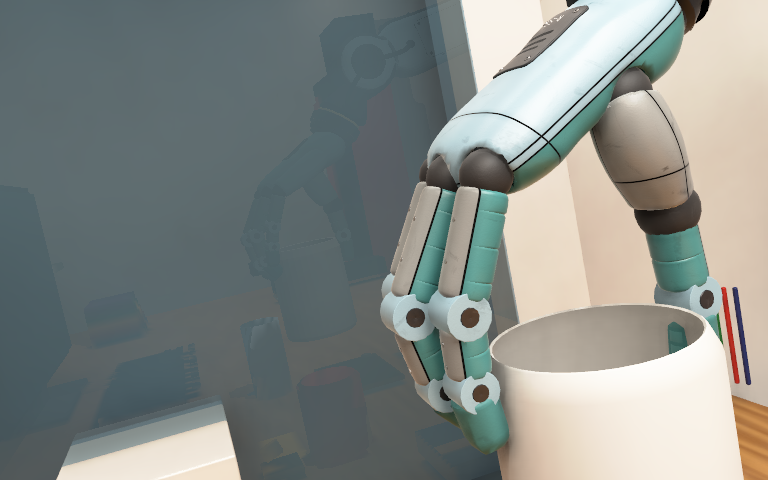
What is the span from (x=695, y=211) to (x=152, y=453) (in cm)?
43.1

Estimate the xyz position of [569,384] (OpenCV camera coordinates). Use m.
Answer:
(0.066, 0.052, 0.252)

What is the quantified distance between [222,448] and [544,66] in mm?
378

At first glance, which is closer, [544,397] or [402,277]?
[544,397]

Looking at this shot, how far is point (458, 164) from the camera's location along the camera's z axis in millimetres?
273

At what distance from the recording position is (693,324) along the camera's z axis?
29.7 cm

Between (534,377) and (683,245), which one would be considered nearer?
(534,377)

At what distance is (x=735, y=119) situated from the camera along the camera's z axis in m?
0.864

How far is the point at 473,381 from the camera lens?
0.267m

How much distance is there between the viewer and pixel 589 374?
0.820ft

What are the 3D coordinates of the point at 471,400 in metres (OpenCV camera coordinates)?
(0.033, 0.061, 0.267)

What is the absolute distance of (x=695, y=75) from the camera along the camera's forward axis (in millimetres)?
844

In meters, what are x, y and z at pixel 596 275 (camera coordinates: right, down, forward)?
(0.247, 0.041, 0.818)

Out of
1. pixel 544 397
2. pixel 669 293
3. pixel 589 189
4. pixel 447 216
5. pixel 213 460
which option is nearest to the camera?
pixel 544 397

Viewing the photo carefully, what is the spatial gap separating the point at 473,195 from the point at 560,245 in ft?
1.407

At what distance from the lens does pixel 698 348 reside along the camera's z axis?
10.10 inches

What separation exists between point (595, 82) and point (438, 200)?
0.075 meters

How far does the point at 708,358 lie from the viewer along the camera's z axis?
257 mm

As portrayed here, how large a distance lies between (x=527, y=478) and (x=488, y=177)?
0.384 ft

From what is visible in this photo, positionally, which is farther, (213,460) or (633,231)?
(633,231)

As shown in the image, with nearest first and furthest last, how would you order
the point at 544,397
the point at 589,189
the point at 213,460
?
1. the point at 544,397
2. the point at 213,460
3. the point at 589,189

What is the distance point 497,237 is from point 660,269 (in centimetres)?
9.0

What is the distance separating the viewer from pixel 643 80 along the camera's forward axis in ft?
0.912
